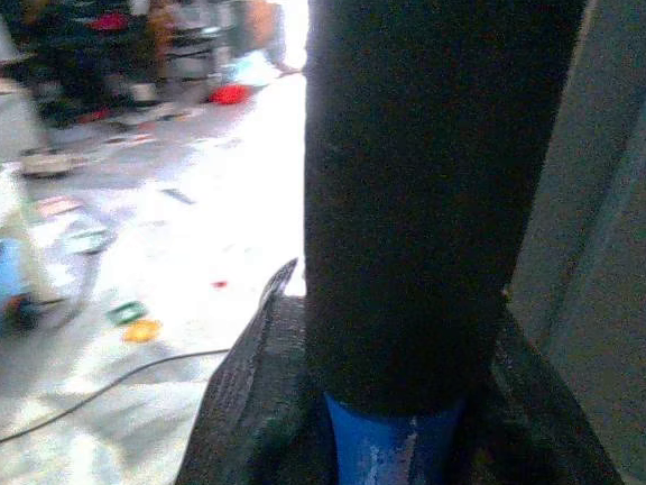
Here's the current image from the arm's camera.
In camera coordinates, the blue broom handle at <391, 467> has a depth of 6.2 cm.
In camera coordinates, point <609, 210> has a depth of 54.1 cm.
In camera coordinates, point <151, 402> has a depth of 103.5 cm.
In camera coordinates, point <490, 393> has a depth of 6.1 cm.
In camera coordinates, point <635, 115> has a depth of 48.1 cm.
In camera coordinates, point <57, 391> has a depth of 105.5 cm.
